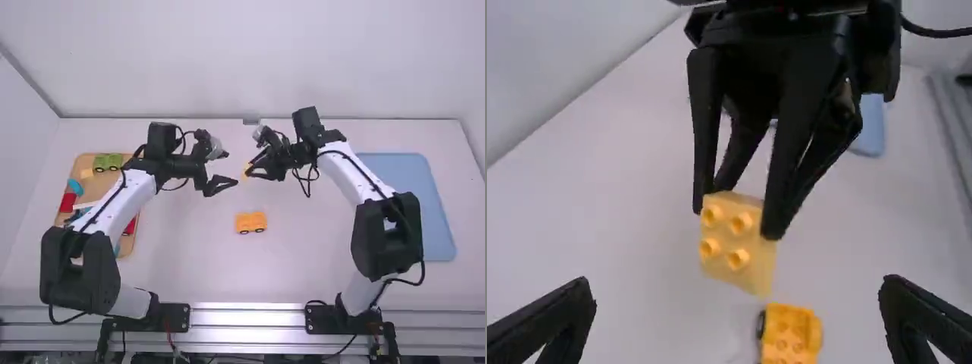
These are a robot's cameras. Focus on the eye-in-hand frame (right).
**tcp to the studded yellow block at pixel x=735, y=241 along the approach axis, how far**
3.7 cm

